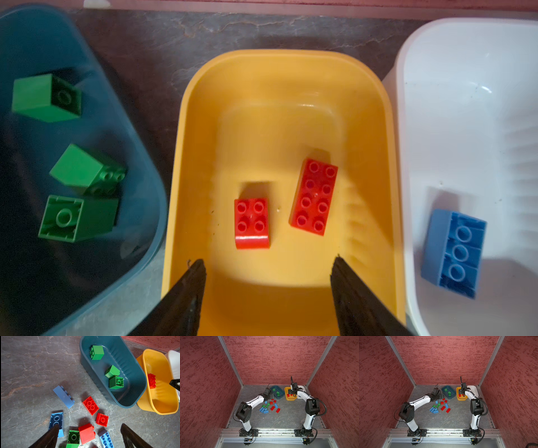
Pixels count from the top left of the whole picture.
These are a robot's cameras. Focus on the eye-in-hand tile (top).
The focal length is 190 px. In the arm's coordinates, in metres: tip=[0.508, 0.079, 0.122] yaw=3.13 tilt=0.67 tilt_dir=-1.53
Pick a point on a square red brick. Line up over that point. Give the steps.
Square red brick: pixel (251, 222)
Spot straight below the gripper: (267, 240)
Error right in the picture ≈ -0.015 m
Error up in the picture ≈ 0.016 m
Picture right, in the arm's axes = (cos(yaw), sin(yaw)) = (cos(3.13), sin(3.13)) = (-1.000, 0.012)
Picture up, in the arm's axes = (-sin(yaw), cos(yaw)) = (-0.012, -1.000)
Move = error right × picture right + error up × picture up = -0.015 × (-1.000, 0.012) + 0.016 × (-0.012, -1.000) = (0.015, -0.016) m
Target = tip + move = (0.508, 0.079) + (0.015, -0.016) = (0.523, 0.063) m
Length of the move = √(0.015² + (-0.016)²) = 0.022 m
Lined up before moving (within 0.02 m)? 0.022 ≥ 0.02, so no
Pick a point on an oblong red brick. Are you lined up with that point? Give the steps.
Oblong red brick: pixel (314, 196)
Spot straight below the gripper: (267, 240)
Error right in the picture ≈ 0.045 m
Error up in the picture ≈ 0.038 m
Picture right, in the arm's axes = (cos(yaw), sin(yaw)) = (cos(3.13), sin(3.13)) = (-1.000, 0.012)
Picture up, in the arm's axes = (-sin(yaw), cos(yaw)) = (-0.012, -1.000)
Move = error right × picture right + error up × picture up = 0.045 × (-1.000, 0.012) + 0.038 × (-0.012, -1.000) = (-0.045, -0.037) m
Target = tip + move = (0.508, 0.079) + (-0.045, -0.037) = (0.463, 0.042) m
Length of the move = √((-0.045)² + (-0.037)²) = 0.058 m
Lined up (within 0.02 m)? 0.058 ≥ 0.02, so no
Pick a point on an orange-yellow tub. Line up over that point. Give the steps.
Orange-yellow tub: pixel (285, 55)
Spot straight below the gripper: (267, 240)
Error right in the picture ≈ 0.016 m
Error up in the picture ≈ 0.141 m
Picture right, in the arm's axes = (cos(yaw), sin(yaw)) = (cos(3.13), sin(3.13)) = (-1.000, 0.012)
Picture up, in the arm's axes = (-sin(yaw), cos(yaw)) = (-0.012, -1.000)
Move = error right × picture right + error up × picture up = 0.016 × (-1.000, 0.012) + 0.141 × (-0.012, -1.000) = (-0.018, -0.141) m
Target = tip + move = (0.508, 0.079) + (-0.018, -0.141) = (0.490, -0.062) m
Length of the move = √((-0.018)² + (-0.141)²) = 0.142 m
Lined up before moving (within 0.02 m)? 0.142 ≥ 0.02, so no
